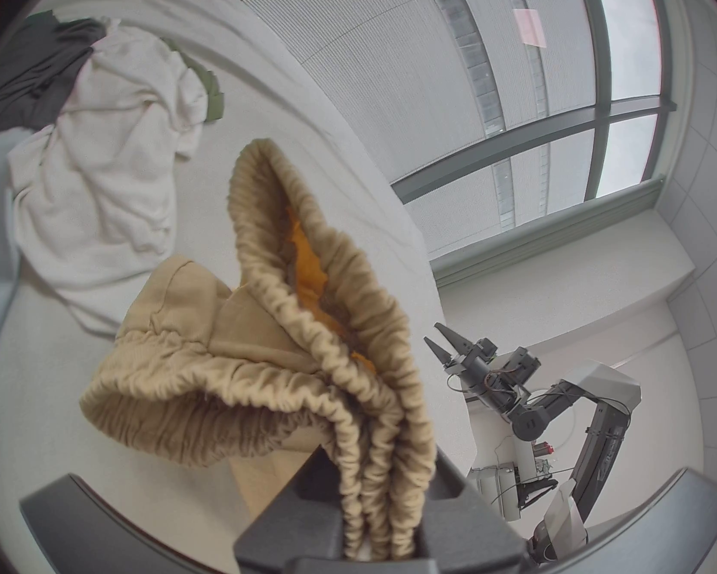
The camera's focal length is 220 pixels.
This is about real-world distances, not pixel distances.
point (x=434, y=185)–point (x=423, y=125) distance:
0.37 m.
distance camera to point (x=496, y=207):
1.41 m.
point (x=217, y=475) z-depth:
0.11 m.
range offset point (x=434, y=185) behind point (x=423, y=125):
0.21 m.
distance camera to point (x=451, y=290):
2.04 m.
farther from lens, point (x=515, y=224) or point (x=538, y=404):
Point (x=515, y=224).
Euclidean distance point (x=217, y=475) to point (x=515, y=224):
2.09 m.
